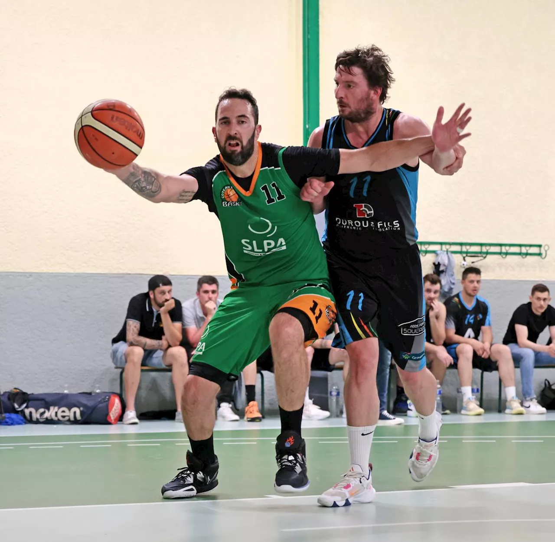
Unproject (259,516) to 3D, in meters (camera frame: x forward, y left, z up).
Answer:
(3.51, 0.08, -1.04)

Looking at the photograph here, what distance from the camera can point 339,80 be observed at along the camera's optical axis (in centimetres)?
441

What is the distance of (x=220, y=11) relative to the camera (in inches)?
409

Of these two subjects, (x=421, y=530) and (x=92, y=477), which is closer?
(x=421, y=530)

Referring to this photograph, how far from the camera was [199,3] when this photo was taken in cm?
1033

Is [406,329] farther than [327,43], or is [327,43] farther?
[327,43]

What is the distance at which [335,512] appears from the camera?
365cm

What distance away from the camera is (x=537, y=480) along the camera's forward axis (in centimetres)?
461

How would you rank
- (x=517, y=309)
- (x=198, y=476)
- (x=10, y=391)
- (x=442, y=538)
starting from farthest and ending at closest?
(x=517, y=309), (x=10, y=391), (x=198, y=476), (x=442, y=538)

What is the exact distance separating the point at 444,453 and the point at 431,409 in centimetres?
146

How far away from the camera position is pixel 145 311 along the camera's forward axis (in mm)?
9109

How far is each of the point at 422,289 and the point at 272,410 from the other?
5856 millimetres

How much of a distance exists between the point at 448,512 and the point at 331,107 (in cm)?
774

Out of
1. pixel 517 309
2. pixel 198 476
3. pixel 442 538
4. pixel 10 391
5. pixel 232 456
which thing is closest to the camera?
pixel 442 538

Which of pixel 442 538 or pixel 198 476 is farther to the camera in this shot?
pixel 198 476

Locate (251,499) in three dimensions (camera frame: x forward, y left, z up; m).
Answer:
(3.97, 0.12, -1.10)

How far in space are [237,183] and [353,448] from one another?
1.44m

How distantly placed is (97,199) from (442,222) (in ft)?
15.0

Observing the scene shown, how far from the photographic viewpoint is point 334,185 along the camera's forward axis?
4.39m

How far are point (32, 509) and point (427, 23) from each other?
30.5ft

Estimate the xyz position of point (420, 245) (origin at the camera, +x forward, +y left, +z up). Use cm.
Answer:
(1091, -189, 34)

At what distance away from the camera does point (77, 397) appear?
28.1 ft

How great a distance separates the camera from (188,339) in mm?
9195
